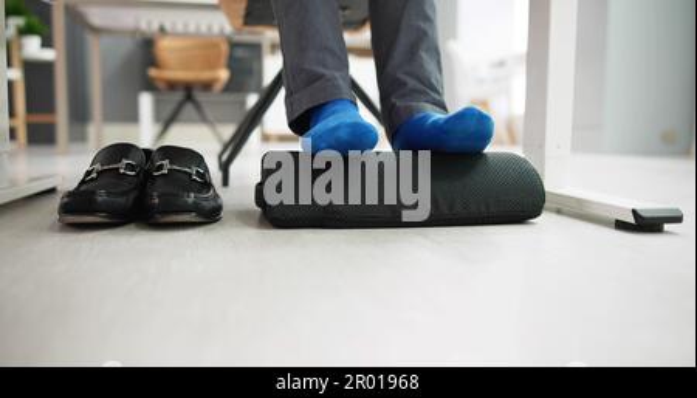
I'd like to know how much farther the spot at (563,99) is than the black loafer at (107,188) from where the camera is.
around 0.24 m

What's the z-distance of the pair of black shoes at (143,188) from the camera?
around 1.30 m

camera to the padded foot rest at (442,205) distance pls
around 1.26 m

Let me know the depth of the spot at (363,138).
around 1.22 m

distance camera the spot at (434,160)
around 1.27 m

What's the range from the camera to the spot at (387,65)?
around 1.38 m

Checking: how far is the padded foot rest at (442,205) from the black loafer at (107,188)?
around 0.48 m

